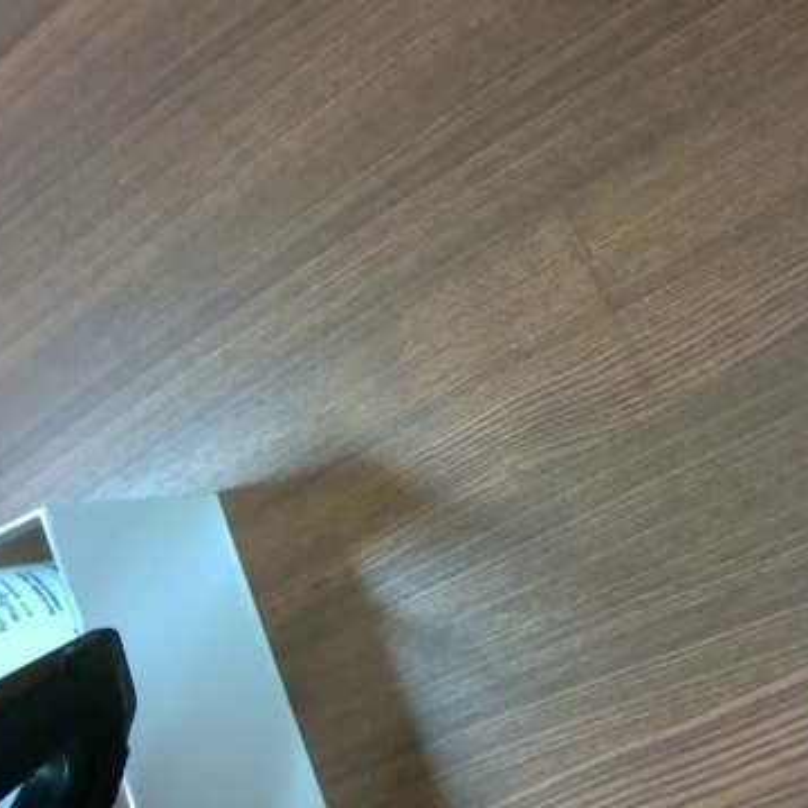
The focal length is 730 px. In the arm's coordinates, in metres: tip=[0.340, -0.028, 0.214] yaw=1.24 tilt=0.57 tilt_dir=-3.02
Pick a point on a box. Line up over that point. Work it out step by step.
Box: pixel (142, 553)
Where the gripper would land: (642, 526)
Offset right in the image ≈ -0.208 m
Offset up in the image ≈ -0.014 m
Image right, in the arm's axes = (cos(yaw), sin(yaw)) = (cos(1.24), sin(1.24)) = (0.325, 0.946)
Image up, in the arm's axes = (-sin(yaw), cos(yaw)) = (-0.946, 0.325)
Move = offset right × image right + offset up × image up = -0.208 × (0.325, 0.946) + (-0.014) × (-0.946, 0.325) = (-0.054, -0.201) m
Target = tip + move = (0.340, -0.028) + (-0.054, -0.201) = (0.286, -0.229) m
Distance to move = √((-0.054)² + (-0.201)²) = 0.208 m
Already lined up (within 0.02 m)? 0.208 ≥ 0.02, so no
